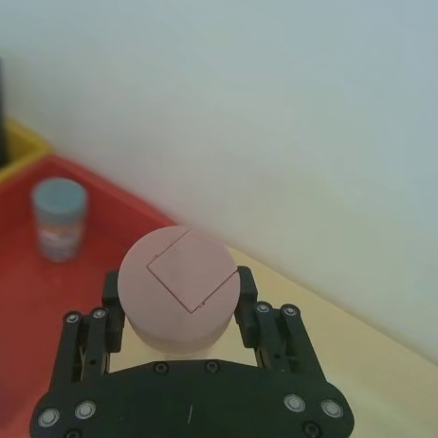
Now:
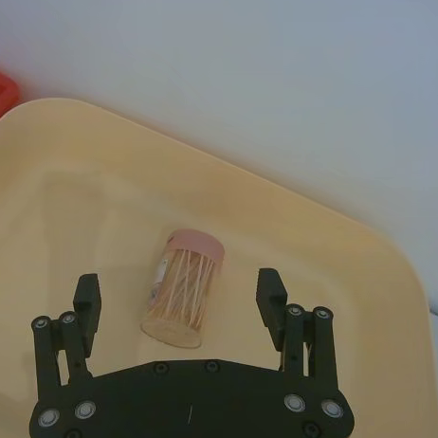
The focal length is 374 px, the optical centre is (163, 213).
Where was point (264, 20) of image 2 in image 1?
[411, 225]
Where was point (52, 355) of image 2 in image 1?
on the gripper
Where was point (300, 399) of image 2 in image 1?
on the gripper
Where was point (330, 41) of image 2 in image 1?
out of view
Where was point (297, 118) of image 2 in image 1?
[432, 301]
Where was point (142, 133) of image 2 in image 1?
[281, 289]
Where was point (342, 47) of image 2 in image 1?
out of view
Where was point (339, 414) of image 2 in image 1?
on the gripper
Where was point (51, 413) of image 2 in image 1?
on the gripper
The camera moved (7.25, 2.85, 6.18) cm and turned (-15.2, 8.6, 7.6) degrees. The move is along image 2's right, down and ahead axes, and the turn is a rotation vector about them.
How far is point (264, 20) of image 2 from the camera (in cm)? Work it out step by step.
In image 1: (411, 225)
Lens distortion: small
Corrected for the turn = (411, 225) rotated by (15.2, -8.6, -7.6) degrees = (337, 99)
Parallax in y = 99 − 20 = 79 px
Pixels from centre = 99 − 213 = -114 px
Depth = (focal length × move down − pixels from centre × move ahead) ÷ parallax = (374 × 2.85 − (-114) × 6.18) ÷ 79 = (1065.9 − (-704.52)) ÷ 79 = 1770.42 ÷ 79 = 22.4 cm
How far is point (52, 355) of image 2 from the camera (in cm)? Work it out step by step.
In image 1: it moves with the camera, so can't triangulate
Depth ≈ 13.2 cm
